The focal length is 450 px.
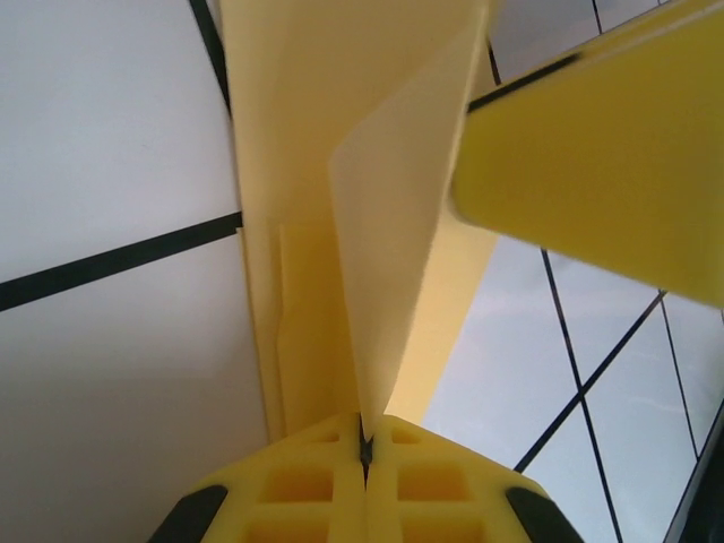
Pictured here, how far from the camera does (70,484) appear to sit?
0.226 ft

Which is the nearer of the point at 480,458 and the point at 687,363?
the point at 480,458

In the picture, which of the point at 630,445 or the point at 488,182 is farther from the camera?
the point at 630,445

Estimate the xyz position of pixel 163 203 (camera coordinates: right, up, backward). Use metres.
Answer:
(-0.036, 0.013, -0.081)

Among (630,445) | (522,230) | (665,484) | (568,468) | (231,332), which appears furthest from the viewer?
(665,484)

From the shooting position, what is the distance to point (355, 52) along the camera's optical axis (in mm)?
108

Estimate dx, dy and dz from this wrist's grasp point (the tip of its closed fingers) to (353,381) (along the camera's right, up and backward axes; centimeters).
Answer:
(-0.3, 1.0, -0.6)

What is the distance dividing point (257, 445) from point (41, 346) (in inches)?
1.65

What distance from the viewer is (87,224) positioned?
73 millimetres

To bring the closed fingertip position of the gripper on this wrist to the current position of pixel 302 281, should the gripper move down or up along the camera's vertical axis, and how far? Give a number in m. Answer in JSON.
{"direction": "up", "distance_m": 0.033}

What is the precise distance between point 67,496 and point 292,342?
0.147ft

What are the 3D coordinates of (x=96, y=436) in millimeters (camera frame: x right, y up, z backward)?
(-42, -26, -72)

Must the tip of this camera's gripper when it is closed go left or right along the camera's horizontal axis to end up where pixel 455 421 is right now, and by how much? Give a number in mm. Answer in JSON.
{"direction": "right", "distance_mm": 25}

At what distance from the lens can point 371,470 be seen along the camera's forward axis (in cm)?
6.9

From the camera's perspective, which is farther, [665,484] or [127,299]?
[665,484]

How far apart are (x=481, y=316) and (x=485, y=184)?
7.9 cm

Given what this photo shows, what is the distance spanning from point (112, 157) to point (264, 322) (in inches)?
1.59

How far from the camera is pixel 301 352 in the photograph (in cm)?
9.4

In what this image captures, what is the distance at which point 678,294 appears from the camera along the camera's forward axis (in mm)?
53

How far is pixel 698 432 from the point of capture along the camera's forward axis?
25.2cm

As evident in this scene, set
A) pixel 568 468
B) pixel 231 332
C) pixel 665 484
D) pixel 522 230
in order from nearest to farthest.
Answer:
pixel 522 230
pixel 231 332
pixel 568 468
pixel 665 484

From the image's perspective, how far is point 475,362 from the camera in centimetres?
13.2

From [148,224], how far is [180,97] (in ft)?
0.083

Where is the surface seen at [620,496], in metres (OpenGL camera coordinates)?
(0.109, -0.092, -0.185)

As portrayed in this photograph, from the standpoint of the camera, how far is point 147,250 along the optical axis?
7.9 centimetres

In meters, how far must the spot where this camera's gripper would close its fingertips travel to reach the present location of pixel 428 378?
0.032

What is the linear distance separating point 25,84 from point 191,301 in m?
0.043
